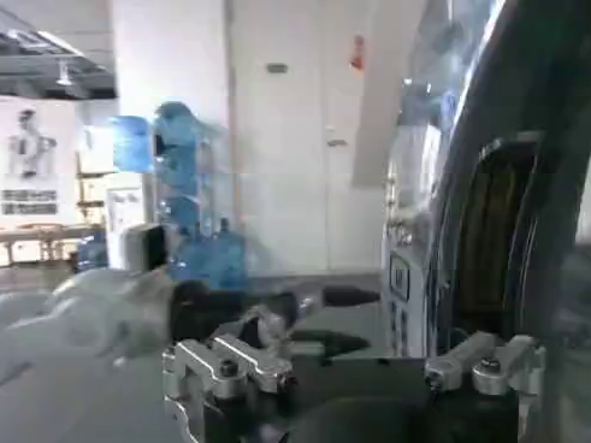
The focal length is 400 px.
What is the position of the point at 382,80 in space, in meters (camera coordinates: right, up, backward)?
(0.302, 0.488, -1.366)

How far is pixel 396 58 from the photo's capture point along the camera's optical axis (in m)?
1.340

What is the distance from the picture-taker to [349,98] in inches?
146.24

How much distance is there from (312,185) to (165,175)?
1.277 m

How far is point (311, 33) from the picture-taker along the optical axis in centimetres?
373.0

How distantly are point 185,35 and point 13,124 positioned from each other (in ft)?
5.167

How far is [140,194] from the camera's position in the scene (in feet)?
10.871

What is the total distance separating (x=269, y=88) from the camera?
3.758 m

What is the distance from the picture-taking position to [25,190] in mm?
3167

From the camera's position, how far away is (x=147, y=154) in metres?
3.400

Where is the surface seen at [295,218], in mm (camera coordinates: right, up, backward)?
(9, 27, -3757)

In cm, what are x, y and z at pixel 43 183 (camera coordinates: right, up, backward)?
(-192.1, 28.9, -321.8)

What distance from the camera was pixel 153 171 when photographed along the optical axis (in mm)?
3389

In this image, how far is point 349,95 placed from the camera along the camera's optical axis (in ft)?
12.188
